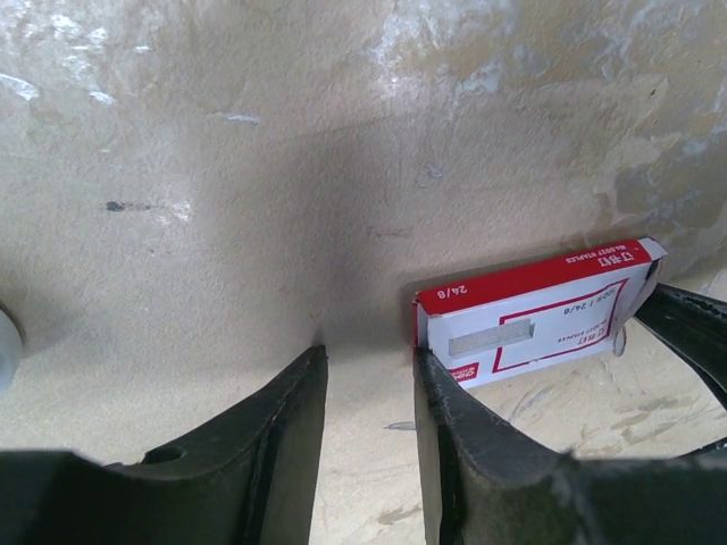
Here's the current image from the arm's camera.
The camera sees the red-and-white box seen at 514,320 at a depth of 13.9 centimeters.
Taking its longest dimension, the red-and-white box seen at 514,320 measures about 7.2 centimeters.
